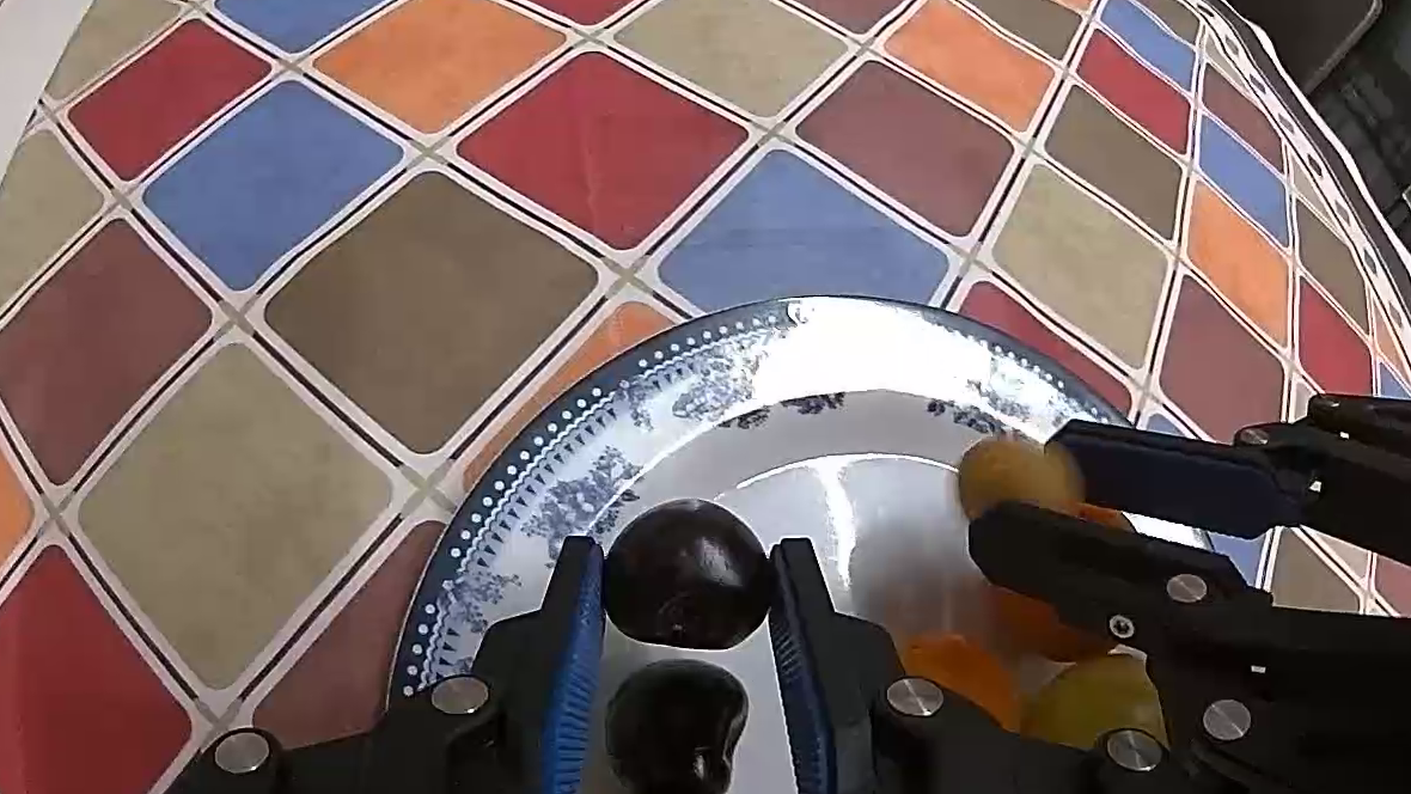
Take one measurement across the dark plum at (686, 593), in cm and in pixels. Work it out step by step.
Physical size ≈ 2.4 cm
Endpoints: (682, 648), (695, 499)
Size in the image = √((695 − 682)² + (648 − 499)²) = 150 px
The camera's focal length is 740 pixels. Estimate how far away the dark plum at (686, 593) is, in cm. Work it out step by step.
Depth = focal length × physical size ÷ size in the image = 740 × 2.4 ÷ 150 = 11.8 cm
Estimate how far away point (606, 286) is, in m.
0.193
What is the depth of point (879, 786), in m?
0.067
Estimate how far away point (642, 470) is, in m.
0.161
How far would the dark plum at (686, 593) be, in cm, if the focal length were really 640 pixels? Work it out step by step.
Depth = focal length × physical size ÷ size in the image = 640 × 2.4 ÷ 150 = 10.2 cm
